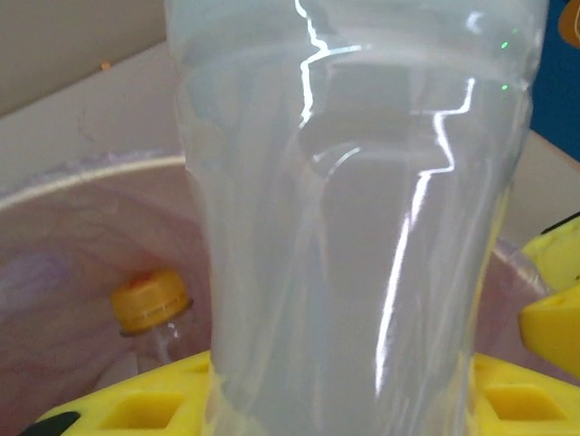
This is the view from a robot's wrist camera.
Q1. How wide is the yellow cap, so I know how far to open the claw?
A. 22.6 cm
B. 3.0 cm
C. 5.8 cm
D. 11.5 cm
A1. B

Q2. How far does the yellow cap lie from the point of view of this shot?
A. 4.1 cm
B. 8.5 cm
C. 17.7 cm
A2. C

